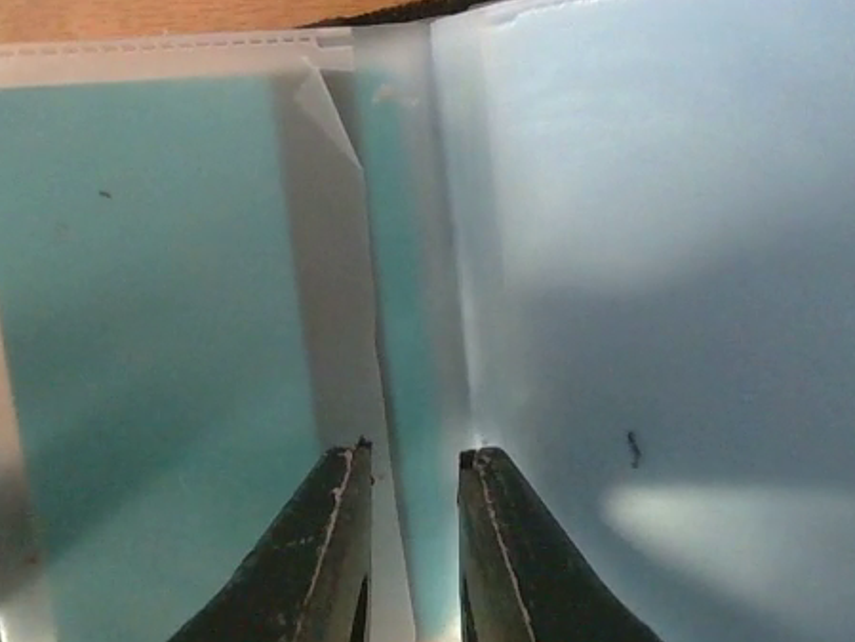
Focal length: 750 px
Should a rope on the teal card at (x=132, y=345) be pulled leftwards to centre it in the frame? no
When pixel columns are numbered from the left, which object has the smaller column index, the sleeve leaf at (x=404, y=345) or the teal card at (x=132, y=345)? the teal card
